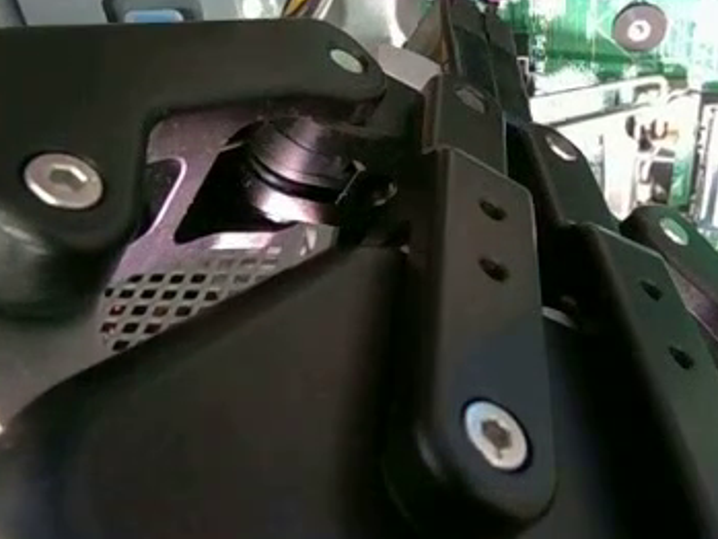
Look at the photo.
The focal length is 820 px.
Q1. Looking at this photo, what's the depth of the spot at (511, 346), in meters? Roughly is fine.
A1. 0.08 m.

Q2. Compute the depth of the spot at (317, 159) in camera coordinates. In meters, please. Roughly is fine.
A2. 0.12 m.

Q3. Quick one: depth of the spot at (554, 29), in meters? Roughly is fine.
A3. 0.18 m.

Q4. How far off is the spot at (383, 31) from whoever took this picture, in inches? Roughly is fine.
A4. 8 in.

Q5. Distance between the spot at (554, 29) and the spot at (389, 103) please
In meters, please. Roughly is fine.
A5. 0.07 m.

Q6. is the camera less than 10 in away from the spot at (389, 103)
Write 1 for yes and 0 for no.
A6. 1

